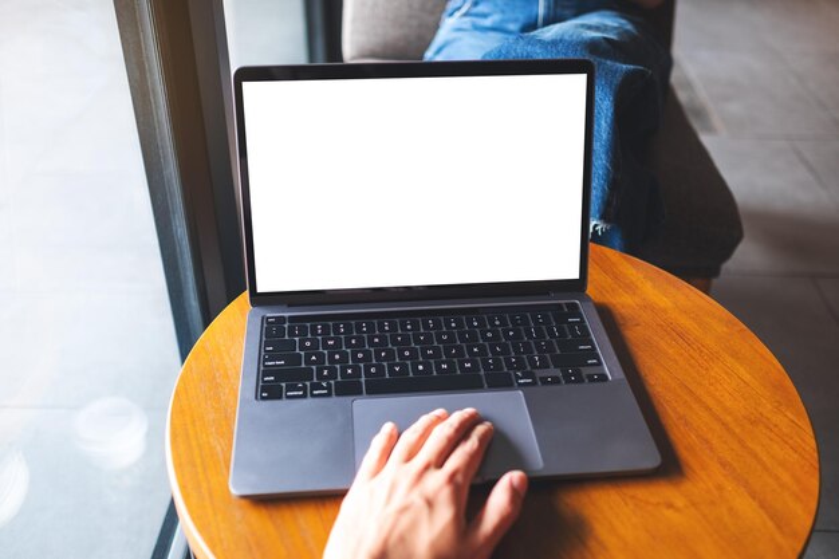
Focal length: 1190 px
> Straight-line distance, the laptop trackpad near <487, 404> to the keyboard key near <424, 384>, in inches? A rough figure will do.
2 in
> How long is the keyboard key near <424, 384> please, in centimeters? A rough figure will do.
9 cm
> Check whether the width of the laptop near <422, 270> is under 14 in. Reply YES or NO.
YES
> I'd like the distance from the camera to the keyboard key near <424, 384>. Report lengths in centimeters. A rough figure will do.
93 cm
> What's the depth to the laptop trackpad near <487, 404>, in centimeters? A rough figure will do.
91 cm
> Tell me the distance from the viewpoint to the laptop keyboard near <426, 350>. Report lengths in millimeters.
959 mm
